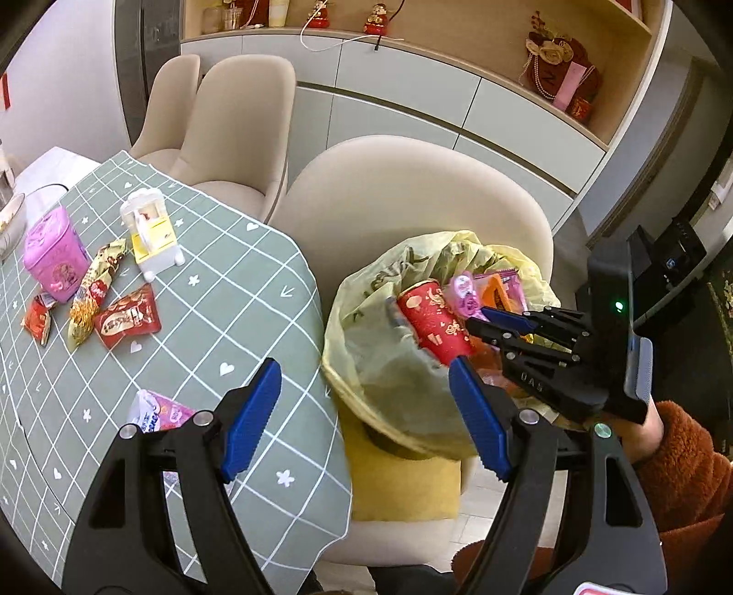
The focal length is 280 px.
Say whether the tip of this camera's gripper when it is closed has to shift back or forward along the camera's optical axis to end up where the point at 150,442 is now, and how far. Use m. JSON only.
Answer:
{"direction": "back", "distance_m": 0.071}

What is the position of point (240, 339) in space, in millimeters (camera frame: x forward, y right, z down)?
(241, -114, 44)

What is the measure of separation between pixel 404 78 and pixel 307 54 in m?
0.33

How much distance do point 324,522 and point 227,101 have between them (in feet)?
3.22

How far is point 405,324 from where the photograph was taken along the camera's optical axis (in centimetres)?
22.2

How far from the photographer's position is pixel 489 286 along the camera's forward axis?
26.0 centimetres

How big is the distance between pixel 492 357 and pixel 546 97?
38.54 inches

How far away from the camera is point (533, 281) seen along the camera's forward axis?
29.2cm

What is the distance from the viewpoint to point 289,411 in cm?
21.3

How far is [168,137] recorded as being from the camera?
33.96 inches

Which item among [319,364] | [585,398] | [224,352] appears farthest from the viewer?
[319,364]

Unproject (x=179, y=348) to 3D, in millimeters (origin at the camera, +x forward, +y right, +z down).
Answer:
(222, -175, 53)

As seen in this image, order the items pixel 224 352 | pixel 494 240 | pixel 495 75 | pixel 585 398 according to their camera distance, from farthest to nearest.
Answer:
1. pixel 495 75
2. pixel 494 240
3. pixel 224 352
4. pixel 585 398

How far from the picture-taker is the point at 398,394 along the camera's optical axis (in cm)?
23.6

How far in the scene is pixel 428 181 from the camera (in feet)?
0.99

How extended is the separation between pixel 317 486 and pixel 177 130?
127.0 centimetres

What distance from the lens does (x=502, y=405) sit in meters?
0.08

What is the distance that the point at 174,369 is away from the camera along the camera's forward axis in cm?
21.0

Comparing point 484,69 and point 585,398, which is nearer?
point 585,398

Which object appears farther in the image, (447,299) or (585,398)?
(447,299)

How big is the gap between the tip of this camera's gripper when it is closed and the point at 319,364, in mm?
139

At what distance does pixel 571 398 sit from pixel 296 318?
0.24m

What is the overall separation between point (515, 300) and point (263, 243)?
0.30 meters

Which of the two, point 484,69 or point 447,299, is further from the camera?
point 484,69

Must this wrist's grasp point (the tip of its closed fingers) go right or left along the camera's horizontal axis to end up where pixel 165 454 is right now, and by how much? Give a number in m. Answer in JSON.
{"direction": "left", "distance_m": 0.058}

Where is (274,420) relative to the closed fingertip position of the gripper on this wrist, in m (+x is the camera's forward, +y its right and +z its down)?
(0.075, -0.073, 0.071)

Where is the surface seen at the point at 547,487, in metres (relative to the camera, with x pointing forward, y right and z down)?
(0.043, 0.043, 0.046)
